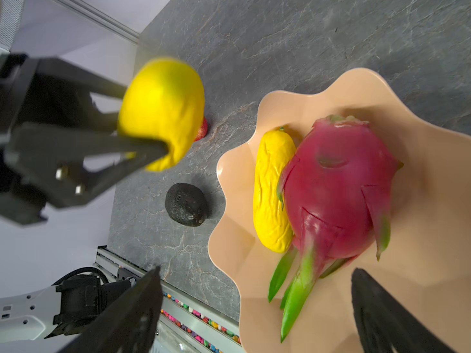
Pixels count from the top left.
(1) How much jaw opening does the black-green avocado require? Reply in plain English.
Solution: Close to 76 mm.
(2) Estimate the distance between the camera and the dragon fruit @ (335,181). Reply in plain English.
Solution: Its depth is about 146 mm.
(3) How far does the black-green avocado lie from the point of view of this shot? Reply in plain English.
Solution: Estimated at 347 mm.
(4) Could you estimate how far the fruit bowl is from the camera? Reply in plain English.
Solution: 155 mm, roughly.
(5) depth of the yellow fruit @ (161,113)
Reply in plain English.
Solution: Maybe 135 mm.
